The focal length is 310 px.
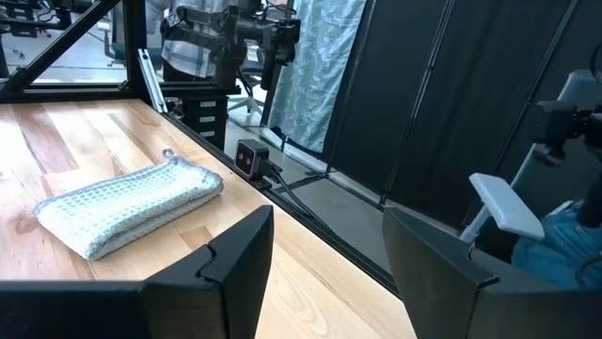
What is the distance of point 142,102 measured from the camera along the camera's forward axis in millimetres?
750

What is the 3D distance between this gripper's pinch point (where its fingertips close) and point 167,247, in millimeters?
286

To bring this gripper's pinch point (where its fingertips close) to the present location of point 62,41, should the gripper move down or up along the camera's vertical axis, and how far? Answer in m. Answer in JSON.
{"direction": "up", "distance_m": 0.286}

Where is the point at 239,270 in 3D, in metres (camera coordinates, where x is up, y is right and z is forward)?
(-0.021, -0.014, 0.066)

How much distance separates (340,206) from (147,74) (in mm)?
1467

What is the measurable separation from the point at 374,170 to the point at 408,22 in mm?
938

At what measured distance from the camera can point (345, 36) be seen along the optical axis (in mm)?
2076

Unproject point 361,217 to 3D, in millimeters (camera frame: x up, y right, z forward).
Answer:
(-279, 358, 1880)

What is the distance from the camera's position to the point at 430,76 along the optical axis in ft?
5.63

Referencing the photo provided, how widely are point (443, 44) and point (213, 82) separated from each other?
1340 mm

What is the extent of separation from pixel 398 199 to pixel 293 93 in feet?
4.06

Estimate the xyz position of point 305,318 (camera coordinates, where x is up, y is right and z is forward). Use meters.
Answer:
(-0.139, 0.002, 0.288)

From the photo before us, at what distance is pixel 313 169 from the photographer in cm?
236.0

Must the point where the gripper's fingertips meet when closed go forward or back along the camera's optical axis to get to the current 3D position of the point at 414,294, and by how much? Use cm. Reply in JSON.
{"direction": "back", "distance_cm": 2.6}

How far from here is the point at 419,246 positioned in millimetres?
79

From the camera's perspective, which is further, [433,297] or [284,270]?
[284,270]

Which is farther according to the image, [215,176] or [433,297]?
[215,176]

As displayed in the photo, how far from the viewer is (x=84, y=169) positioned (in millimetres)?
446

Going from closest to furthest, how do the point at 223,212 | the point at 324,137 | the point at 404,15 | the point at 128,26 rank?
the point at 223,212 → the point at 128,26 → the point at 404,15 → the point at 324,137

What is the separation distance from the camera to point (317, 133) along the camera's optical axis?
2475 millimetres

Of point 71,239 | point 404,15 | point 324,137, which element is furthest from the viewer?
point 324,137

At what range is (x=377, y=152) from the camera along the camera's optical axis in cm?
207.1

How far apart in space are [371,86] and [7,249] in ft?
6.46

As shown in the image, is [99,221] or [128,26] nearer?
[99,221]

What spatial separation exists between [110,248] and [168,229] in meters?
0.07

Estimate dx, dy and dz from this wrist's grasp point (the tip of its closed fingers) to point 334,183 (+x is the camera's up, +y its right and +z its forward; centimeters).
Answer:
(-6.4, 21.4, 211.2)

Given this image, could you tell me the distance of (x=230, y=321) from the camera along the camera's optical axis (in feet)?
0.20
